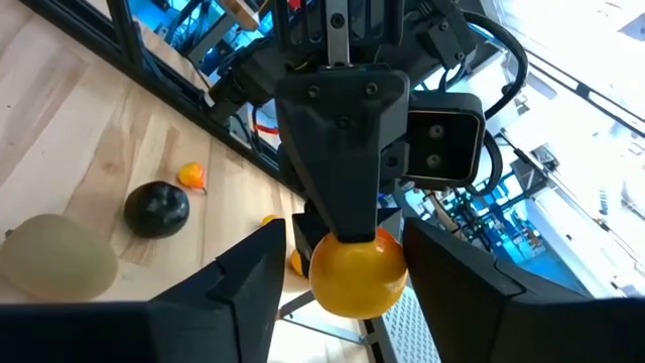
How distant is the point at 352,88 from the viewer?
0.14 meters

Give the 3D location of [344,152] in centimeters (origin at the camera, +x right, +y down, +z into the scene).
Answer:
(0.8, -1.0, 12.2)

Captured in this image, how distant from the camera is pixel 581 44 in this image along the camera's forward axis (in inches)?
116.52

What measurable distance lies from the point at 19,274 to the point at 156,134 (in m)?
0.26

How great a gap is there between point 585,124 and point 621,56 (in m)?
1.24

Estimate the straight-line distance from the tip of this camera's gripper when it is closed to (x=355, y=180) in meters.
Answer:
0.02

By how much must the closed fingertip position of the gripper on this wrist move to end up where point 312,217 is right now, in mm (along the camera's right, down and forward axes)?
(-15, 1, 68)

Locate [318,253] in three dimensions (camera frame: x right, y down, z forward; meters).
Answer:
(-0.001, 0.023, 0.104)

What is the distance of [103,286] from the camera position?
237mm

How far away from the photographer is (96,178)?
1.052 feet

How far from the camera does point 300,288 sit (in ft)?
1.61

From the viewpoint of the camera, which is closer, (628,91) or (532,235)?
(628,91)

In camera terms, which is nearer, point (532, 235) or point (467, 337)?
point (467, 337)

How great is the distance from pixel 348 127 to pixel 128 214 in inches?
10.47

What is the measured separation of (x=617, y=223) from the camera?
3504 millimetres

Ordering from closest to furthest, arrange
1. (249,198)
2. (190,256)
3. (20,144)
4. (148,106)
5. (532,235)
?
(20,144)
(190,256)
(148,106)
(249,198)
(532,235)

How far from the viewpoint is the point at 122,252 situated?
0.30 m

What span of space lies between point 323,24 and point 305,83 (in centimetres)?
3.1

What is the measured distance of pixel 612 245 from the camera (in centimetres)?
351.9

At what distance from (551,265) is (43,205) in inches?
186.26

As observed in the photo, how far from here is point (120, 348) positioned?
1.39 inches

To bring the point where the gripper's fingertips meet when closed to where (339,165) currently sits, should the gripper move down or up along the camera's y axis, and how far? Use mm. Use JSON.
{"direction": "up", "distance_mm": 24}

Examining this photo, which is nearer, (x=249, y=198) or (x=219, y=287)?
(x=219, y=287)

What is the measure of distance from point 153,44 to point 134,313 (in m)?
0.62

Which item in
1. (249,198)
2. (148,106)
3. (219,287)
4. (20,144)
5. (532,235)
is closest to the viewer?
(219,287)

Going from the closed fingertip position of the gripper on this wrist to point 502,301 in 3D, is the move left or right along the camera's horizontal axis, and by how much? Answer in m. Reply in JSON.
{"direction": "right", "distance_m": 0.022}

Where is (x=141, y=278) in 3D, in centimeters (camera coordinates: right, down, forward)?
(-16.4, 9.0, 29.8)
